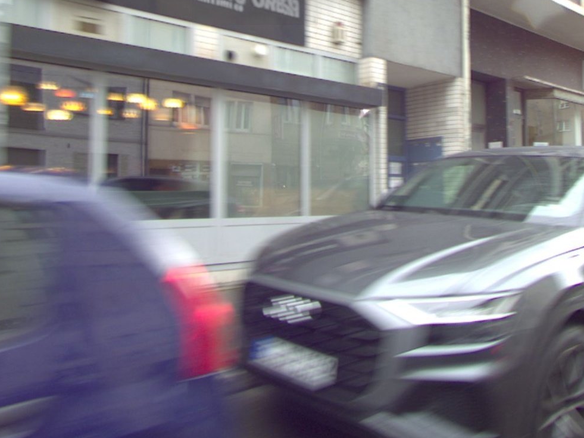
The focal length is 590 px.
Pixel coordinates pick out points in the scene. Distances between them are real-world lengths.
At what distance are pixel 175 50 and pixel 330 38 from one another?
3.05 m

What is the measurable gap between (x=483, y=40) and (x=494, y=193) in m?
7.37

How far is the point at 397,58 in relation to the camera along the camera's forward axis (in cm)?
948

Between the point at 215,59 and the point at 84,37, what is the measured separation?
189 centimetres

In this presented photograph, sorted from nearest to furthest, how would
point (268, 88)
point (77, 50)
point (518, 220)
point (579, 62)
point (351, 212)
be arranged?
point (518, 220), point (351, 212), point (77, 50), point (268, 88), point (579, 62)

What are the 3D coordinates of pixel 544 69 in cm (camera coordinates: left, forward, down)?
(-574, 1318, -327)

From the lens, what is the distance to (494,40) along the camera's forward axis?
11783 mm

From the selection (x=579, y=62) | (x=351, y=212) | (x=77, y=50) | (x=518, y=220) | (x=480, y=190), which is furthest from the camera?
(x=579, y=62)

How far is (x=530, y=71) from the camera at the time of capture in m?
12.7

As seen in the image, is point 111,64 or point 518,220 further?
point 111,64

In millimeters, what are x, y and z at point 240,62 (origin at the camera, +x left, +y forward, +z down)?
(683, 7757, -2008)

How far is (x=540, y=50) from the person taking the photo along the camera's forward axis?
13.1m

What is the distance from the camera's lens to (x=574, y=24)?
1253 centimetres

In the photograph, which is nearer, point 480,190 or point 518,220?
point 518,220

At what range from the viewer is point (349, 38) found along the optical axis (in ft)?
29.7

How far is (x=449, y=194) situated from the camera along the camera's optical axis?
5.25 m

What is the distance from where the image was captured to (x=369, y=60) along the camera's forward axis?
29.8 feet

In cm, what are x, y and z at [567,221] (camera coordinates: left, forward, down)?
(-153, 329, 1)

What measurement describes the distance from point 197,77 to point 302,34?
203cm

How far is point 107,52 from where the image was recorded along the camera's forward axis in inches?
240

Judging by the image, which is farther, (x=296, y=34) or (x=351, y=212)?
(x=296, y=34)

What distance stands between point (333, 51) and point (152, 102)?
3.24 meters

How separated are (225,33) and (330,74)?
1933mm
